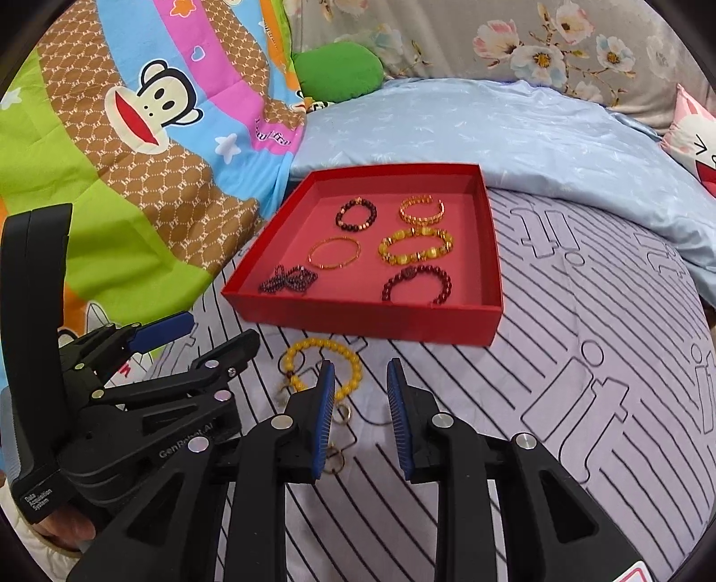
Q: Work out which of the point at (332, 484) and the point at (587, 195) is closer to the camera. Use a full sentence.
A: Comparing the point at (332, 484) and the point at (587, 195), the smaller distance from the camera belongs to the point at (332, 484).
Q: Given the point at (375, 146) and the point at (136, 254), return the one closer to the camera. Use a full sentence.
A: Between the point at (375, 146) and the point at (136, 254), the lens is nearest to the point at (136, 254).
Q: Looking at this photo, what's the depth of the point at (386, 101)? Use a full sentence.
A: The z-distance from the camera to the point at (386, 101) is 67.2 centimeters.
